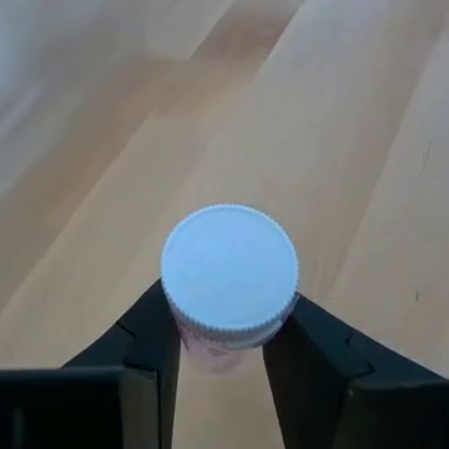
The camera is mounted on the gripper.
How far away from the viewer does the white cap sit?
The depth is 3.1 inches.
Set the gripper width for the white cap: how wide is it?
1.0 inches or so.
